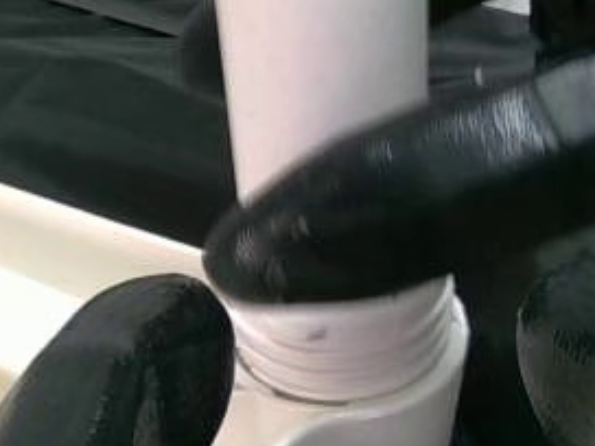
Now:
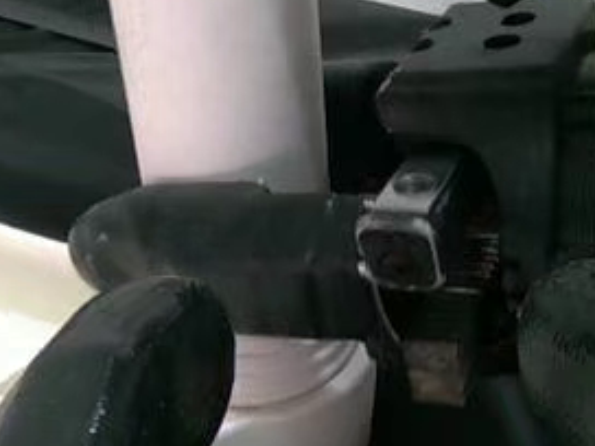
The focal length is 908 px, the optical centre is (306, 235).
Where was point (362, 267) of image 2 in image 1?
moved
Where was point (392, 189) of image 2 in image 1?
moved
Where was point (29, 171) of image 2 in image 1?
[92, 153]
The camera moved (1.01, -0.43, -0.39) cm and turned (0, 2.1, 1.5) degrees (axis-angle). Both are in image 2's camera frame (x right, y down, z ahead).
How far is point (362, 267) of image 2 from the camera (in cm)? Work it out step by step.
In image 1: it moved, so can't triangulate
Estimated depth ≈ 13.5 cm
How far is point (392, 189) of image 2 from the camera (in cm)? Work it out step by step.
In image 1: it moved, so can't triangulate
Estimated depth ≈ 13.3 cm
